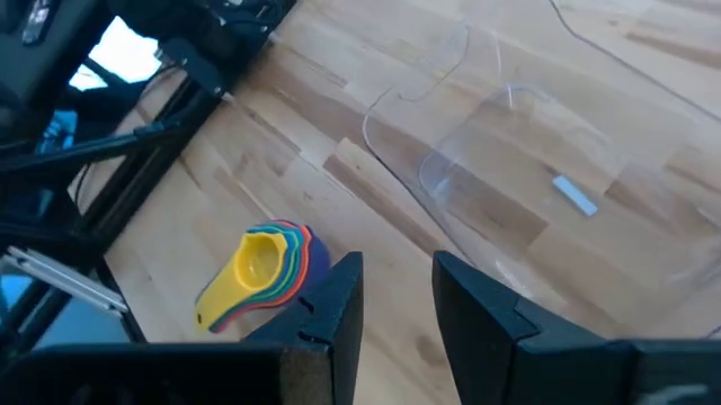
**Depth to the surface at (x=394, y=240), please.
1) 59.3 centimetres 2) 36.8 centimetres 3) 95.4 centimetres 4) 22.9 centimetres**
2) 36.8 centimetres

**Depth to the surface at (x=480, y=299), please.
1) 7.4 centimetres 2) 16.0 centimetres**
1) 7.4 centimetres

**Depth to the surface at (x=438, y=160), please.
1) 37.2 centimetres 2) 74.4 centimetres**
1) 37.2 centimetres

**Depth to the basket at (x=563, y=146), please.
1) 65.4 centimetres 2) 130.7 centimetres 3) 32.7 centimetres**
3) 32.7 centimetres

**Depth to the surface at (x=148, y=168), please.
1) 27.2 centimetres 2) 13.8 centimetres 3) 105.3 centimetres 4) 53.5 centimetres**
4) 53.5 centimetres

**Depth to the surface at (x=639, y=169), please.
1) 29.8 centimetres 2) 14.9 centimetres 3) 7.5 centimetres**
1) 29.8 centimetres

